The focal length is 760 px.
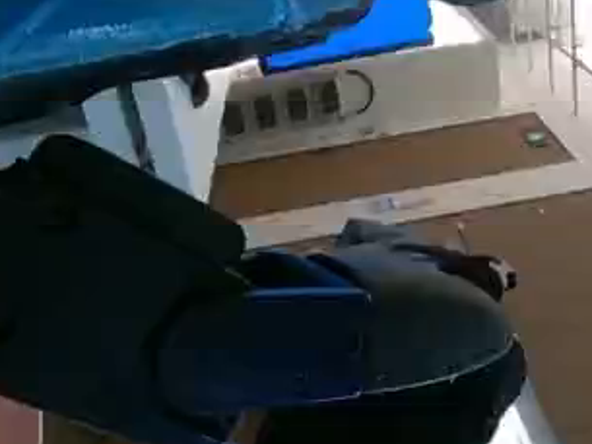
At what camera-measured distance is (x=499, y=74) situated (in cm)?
527.5

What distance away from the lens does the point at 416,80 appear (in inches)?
206.68

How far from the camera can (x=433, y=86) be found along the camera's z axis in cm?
524.3

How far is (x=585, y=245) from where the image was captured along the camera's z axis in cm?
335.5

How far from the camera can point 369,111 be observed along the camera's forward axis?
528.9cm

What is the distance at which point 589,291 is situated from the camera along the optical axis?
3.047m

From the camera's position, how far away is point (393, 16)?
4.637 feet

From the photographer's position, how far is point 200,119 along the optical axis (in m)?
1.417

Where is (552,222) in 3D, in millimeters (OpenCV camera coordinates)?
(1238, 1, 3585)

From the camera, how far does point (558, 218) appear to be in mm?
3611
